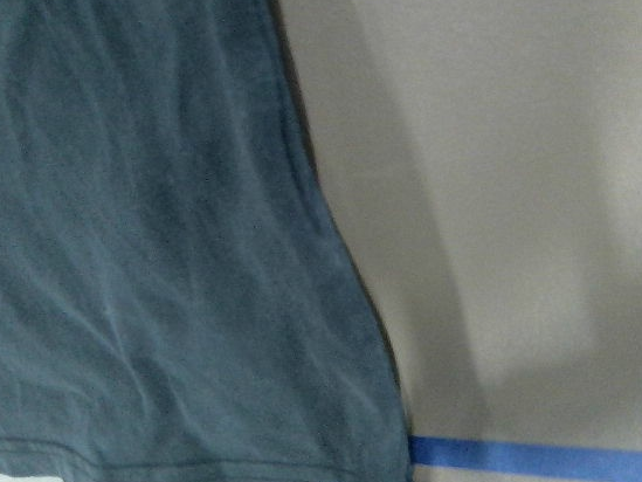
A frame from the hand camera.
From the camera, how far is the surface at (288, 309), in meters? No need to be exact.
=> 0.15
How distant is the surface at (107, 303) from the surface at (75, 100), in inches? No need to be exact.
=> 3
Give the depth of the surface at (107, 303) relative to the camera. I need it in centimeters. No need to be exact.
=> 18
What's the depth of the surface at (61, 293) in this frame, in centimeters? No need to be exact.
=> 19
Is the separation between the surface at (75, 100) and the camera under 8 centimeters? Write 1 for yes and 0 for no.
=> 0
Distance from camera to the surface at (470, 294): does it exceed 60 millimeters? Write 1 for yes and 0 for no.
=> 1
